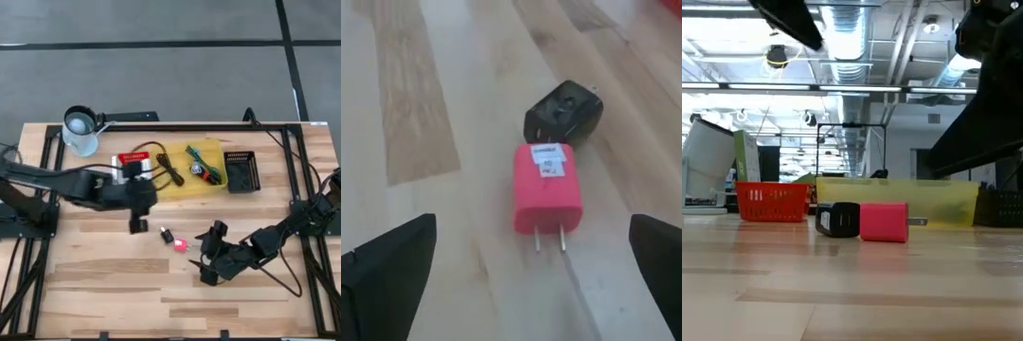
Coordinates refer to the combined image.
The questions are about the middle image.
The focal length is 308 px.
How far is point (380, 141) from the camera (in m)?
0.208
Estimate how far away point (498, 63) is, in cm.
25.2
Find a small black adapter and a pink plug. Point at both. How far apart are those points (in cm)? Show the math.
Small black adapter: at (563, 112), depth: about 17.9 cm
Pink plug: at (547, 188), depth: about 14.9 cm
Gap in the image plane: about 4.5 cm
Depth gap = 17.9 - 14.9 = 3.0 cm
Distance = sqrt(gap in the image plane^2 + depth gap^2) = sqrt(4.5^2 + 3.0^2) = 5.4 cm
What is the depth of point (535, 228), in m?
0.164
